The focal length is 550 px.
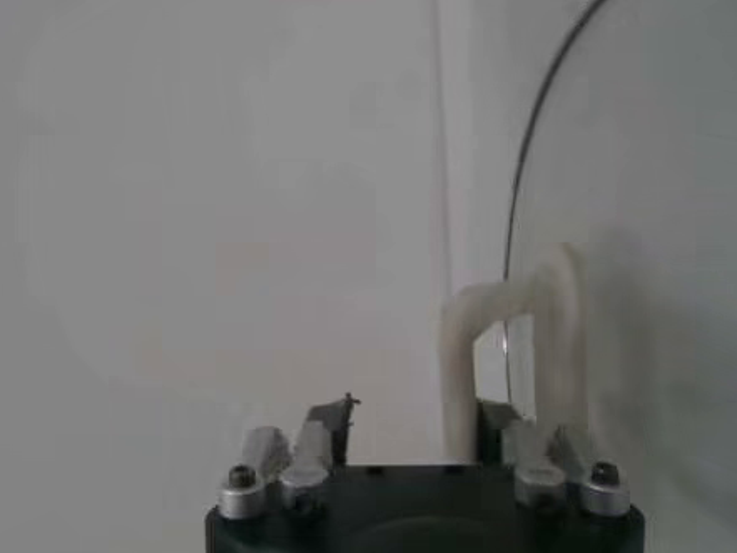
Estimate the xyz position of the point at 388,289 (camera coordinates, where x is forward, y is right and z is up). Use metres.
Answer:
(0.538, 0.020, -0.013)

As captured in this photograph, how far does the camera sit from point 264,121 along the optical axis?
1.633ft

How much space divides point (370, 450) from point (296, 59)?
0.379 meters

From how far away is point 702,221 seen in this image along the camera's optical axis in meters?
0.154

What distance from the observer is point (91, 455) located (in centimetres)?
49.9

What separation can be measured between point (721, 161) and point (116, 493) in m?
0.541

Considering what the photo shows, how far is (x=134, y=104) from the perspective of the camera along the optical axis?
470mm

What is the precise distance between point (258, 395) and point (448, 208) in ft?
0.816

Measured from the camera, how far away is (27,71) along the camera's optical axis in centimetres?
45.3

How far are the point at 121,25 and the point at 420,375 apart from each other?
1.344ft

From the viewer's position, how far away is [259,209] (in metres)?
0.510

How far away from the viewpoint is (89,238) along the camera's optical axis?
1.570ft

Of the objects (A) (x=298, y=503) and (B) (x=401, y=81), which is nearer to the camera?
(A) (x=298, y=503)

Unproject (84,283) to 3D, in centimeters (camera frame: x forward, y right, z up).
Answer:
(48.2, -24.8, -0.6)

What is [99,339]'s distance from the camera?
48.9 cm

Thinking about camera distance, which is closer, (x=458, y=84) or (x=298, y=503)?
(x=298, y=503)
